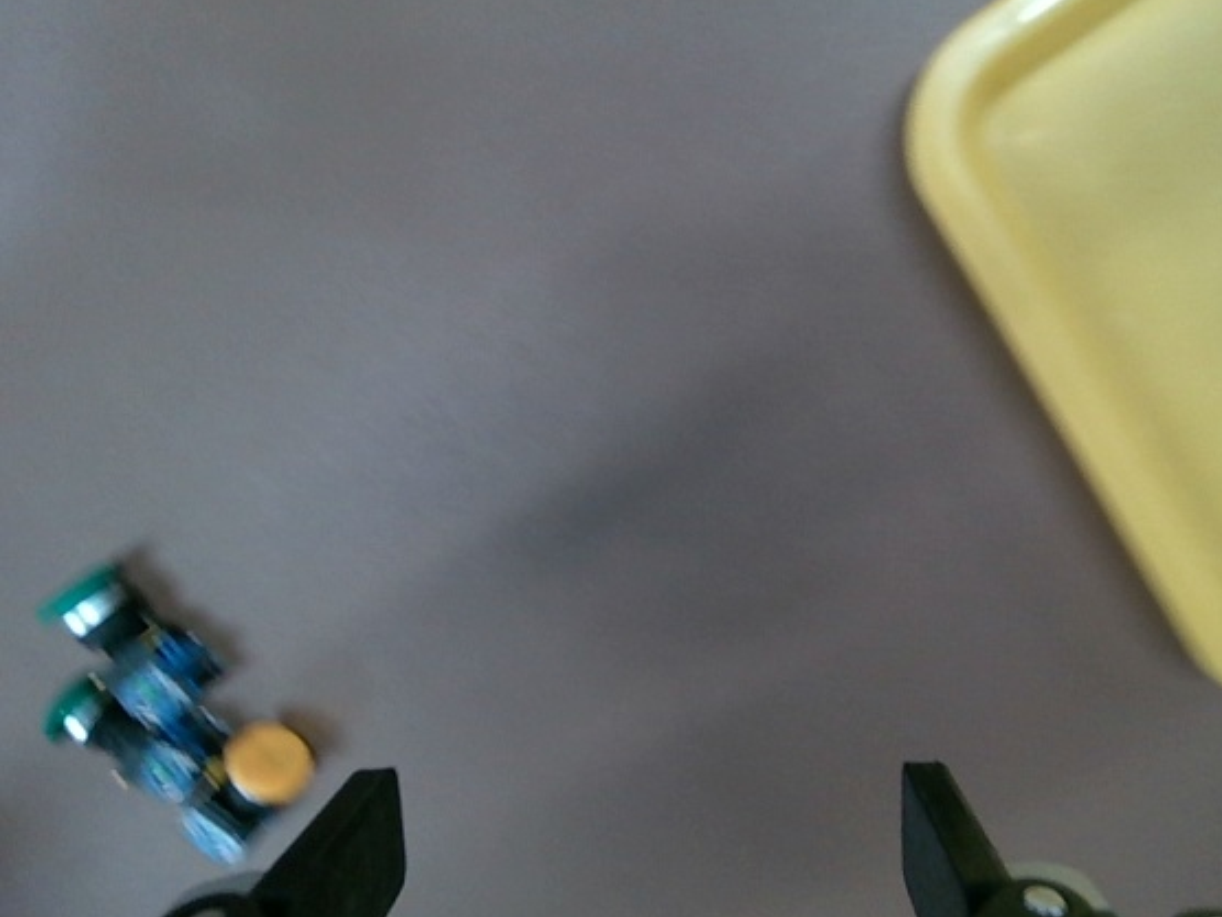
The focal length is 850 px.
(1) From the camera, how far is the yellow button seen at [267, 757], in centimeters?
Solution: Somewhere near 41.4 centimeters.
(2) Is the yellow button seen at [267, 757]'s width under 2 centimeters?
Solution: No
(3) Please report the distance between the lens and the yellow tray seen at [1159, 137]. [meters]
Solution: It's about 0.271 meters away.
